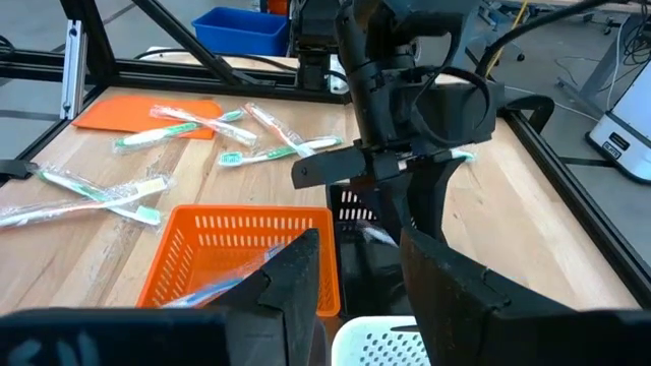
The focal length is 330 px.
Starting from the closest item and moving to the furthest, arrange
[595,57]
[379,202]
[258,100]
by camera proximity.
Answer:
[379,202], [258,100], [595,57]

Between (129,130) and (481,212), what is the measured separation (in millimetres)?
506

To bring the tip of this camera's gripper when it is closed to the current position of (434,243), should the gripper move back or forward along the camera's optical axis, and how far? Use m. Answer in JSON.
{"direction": "back", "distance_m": 0.018}

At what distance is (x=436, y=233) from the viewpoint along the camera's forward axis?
0.282 meters

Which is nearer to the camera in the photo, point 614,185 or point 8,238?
point 8,238

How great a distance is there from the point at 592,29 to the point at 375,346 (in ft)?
18.282

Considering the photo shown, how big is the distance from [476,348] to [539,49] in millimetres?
4389

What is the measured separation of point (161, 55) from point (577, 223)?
77.5 centimetres

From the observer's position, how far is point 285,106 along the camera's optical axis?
22.70 inches

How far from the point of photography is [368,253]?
36.1 centimetres

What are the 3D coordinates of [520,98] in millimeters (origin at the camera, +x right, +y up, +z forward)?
(349, 157, 589)

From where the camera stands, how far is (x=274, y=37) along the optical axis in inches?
77.55

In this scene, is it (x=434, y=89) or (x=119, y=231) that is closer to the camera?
(x=434, y=89)

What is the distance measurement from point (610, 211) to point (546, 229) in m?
1.779

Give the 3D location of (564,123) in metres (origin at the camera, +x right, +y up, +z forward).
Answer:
(1.720, 0.445, 2.359)

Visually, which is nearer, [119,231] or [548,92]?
[119,231]

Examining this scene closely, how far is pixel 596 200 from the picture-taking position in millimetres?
1765

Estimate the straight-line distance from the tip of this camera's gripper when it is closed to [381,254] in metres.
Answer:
0.264

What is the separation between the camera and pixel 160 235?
35.5cm

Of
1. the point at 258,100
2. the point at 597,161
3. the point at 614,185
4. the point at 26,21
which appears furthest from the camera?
the point at 26,21

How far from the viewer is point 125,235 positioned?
13.82 inches

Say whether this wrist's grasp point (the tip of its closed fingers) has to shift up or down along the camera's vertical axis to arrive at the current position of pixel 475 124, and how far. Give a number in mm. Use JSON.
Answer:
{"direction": "up", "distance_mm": 58}

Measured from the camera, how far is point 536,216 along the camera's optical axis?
16.78 inches

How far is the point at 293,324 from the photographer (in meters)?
0.065

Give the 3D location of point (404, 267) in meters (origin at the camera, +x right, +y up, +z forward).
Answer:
(0.024, -0.025, 0.100)

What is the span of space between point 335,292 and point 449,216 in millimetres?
215

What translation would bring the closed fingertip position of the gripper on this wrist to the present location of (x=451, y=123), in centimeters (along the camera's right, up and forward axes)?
(7.1, 5.9, 10.7)
